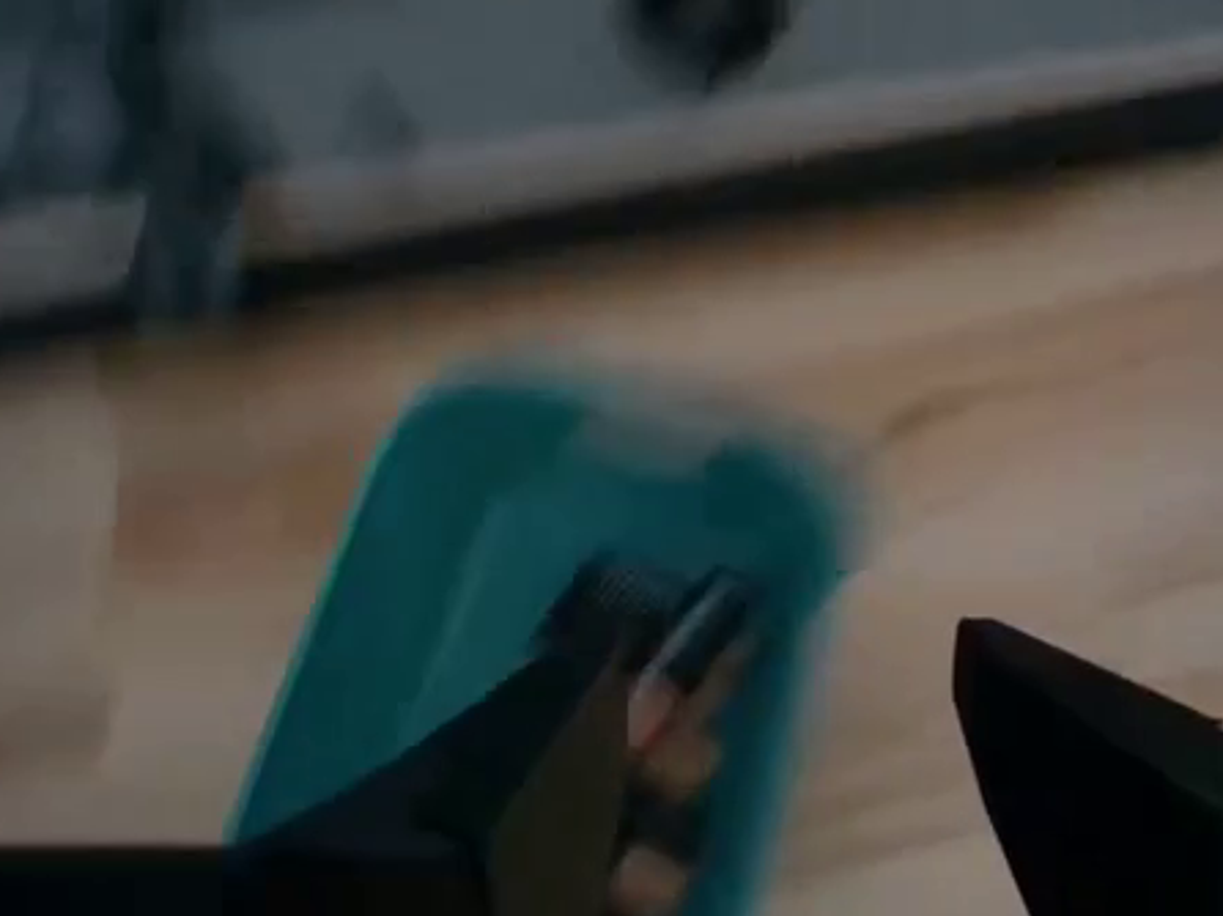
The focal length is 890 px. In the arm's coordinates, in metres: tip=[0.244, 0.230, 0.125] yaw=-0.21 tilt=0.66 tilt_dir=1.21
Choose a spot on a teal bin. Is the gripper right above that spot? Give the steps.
Teal bin: pixel (549, 467)
Going straight down, the gripper lands at: (701, 716)
Error right in the picture ~ -0.040 m
Error up in the picture ~ 0.062 m
Picture right, in the arm's axes = (cos(yaw), sin(yaw)) = (cos(-0.21), sin(-0.21)) = (0.978, -0.208)
Picture up, in the arm's axes = (-sin(yaw), cos(yaw)) = (0.208, 0.978)
Move = error right * picture right + error up * picture up = -0.040 * (0.978, -0.208) + 0.062 * (0.208, 0.978) = (-0.026, 0.069) m
New position = tip + move = (0.244, 0.230) + (-0.026, 0.069) = (0.218, 0.299) m
Length of the move = sqrt((-0.026)**2 + 0.069**2) = 0.074 m
Lined up (within 0.02 m)? 0.074 >= 0.02, so no
